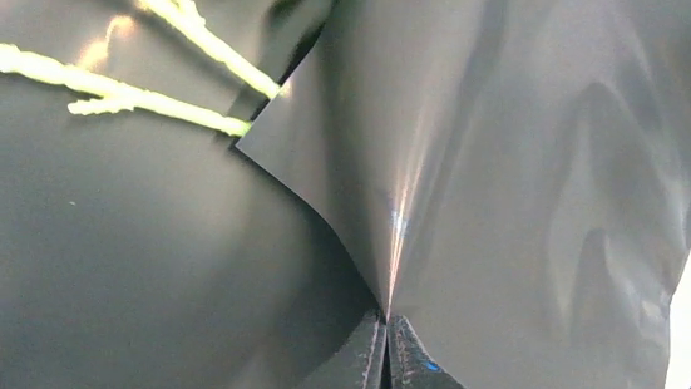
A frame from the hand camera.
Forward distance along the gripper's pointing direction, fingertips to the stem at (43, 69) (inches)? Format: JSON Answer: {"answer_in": 1.3}
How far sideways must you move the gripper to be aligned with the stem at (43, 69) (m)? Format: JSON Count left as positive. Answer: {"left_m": 0.085}
